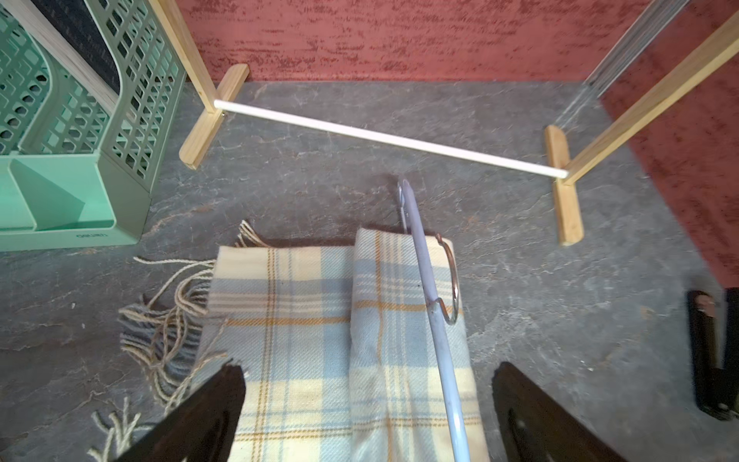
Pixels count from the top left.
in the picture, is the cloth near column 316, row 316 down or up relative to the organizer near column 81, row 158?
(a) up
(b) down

b

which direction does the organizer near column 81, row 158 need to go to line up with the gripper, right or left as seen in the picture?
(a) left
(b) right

b

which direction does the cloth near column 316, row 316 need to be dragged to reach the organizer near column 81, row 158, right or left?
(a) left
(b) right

a

